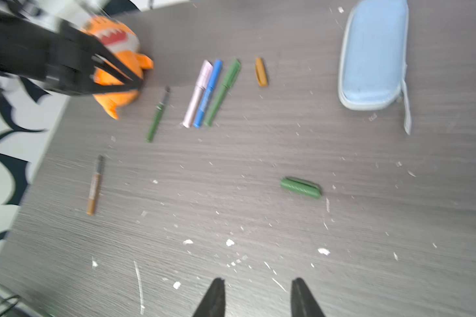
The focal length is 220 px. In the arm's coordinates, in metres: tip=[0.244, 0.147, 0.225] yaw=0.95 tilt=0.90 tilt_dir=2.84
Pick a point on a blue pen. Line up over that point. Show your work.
Blue pen: pixel (218, 62)
Going straight down, the gripper lands at: (319, 265)
Error right in the picture ≈ -0.161 m
Error up in the picture ≈ 0.354 m
Picture right, in the arm's axes = (cos(yaw), sin(yaw)) = (cos(0.95), sin(0.95)) = (0.582, 0.813)
Picture up, in the arm's axes = (-sin(yaw), cos(yaw)) = (-0.813, 0.582)
Move = error right · picture right + error up · picture up = -0.161 · (0.582, 0.813) + 0.354 · (-0.813, 0.582) = (-0.382, 0.075) m
Target = tip + move = (0.244, 0.147) + (-0.382, 0.075) = (-0.138, 0.222) m
Length of the move = √((-0.382)² + 0.075²) = 0.389 m
Lined up already (within 0.02 m)? 0.389 ≥ 0.02, so no
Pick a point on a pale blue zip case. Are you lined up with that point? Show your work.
Pale blue zip case: pixel (372, 68)
Going straight down, the gripper lands at: (319, 265)
Error right in the picture ≈ 0.100 m
Error up in the picture ≈ 0.234 m
Picture right, in the arm's axes = (cos(yaw), sin(yaw)) = (cos(0.95), sin(0.95)) = (0.582, 0.813)
Picture up, in the arm's axes = (-sin(yaw), cos(yaw)) = (-0.813, 0.582)
Move = error right · picture right + error up · picture up = 0.100 · (0.582, 0.813) + 0.234 · (-0.813, 0.582) = (-0.132, 0.217) m
Target = tip + move = (0.244, 0.147) + (-0.132, 0.217) = (0.112, 0.364) m
Length of the move = √((-0.132)² + 0.217²) = 0.254 m
Lined up (within 0.02 m)? 0.254 ≥ 0.02, so no
